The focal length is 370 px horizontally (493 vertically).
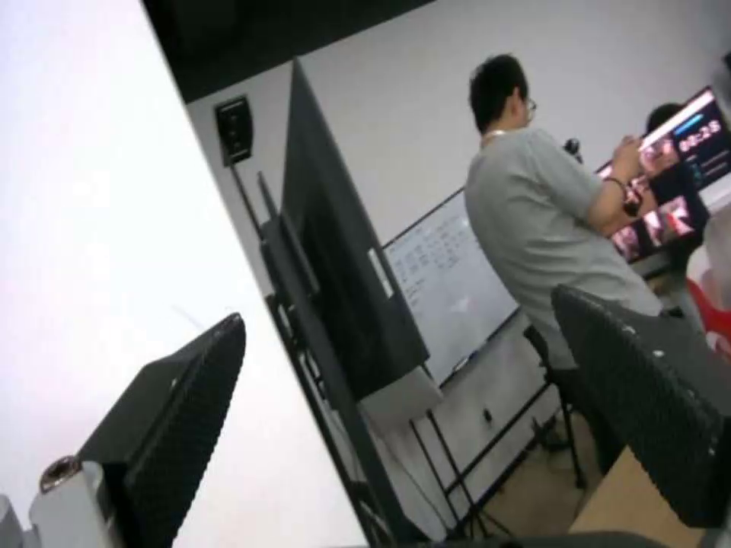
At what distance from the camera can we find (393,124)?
3.20m

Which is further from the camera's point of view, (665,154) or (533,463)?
(533,463)

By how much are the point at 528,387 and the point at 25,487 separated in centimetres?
331.2

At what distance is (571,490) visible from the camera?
7.289ft

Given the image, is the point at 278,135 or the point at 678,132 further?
the point at 278,135

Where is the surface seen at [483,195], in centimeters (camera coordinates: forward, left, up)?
(120.3, -38.7, 20.3)

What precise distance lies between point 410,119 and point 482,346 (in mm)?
1581

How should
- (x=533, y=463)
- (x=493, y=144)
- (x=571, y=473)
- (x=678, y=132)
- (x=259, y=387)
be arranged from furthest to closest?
(x=533, y=463), (x=571, y=473), (x=678, y=132), (x=493, y=144), (x=259, y=387)

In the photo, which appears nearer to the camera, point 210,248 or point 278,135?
point 210,248

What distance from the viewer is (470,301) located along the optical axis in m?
2.91

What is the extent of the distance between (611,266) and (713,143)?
651mm

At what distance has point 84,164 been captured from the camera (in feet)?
2.18

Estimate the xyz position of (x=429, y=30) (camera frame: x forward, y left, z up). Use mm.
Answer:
(3466, -602, 1753)

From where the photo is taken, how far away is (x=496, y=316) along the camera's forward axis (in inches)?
115.72

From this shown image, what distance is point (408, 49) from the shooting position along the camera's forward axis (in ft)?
11.09

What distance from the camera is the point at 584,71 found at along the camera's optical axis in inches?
142.20

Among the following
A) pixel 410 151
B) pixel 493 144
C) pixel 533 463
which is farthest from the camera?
pixel 410 151

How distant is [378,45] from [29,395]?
3.32 meters

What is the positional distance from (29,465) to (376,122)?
295.5cm

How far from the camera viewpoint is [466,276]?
2940 mm

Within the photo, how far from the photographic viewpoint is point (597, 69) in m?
3.65

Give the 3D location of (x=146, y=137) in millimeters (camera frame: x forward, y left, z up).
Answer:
(710, 425, 205)

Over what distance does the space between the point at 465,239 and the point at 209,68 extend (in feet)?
7.40
